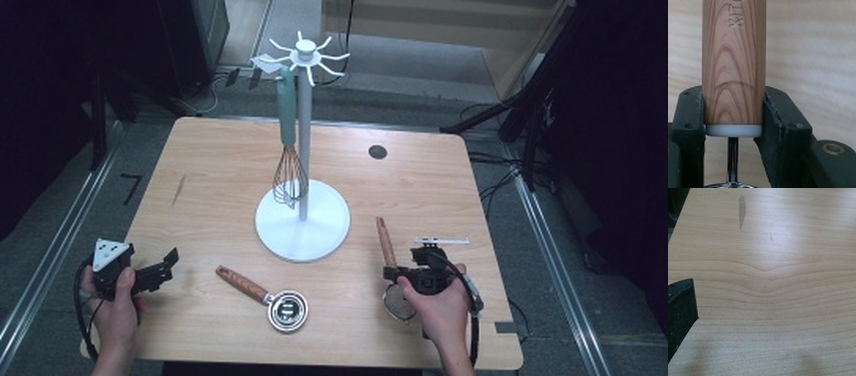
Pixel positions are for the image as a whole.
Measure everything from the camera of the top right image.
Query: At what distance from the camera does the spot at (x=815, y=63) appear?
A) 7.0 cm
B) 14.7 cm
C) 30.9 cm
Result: B) 14.7 cm
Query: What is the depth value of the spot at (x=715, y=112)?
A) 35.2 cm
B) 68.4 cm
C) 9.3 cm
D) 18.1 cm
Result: C) 9.3 cm
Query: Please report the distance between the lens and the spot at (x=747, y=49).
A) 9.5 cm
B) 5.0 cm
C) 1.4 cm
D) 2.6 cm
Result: A) 9.5 cm
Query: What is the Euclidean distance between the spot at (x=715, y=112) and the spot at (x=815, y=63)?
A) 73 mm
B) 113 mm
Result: A) 73 mm
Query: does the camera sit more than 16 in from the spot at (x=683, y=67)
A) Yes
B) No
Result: B) No
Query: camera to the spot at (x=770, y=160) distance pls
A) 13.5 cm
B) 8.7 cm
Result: B) 8.7 cm
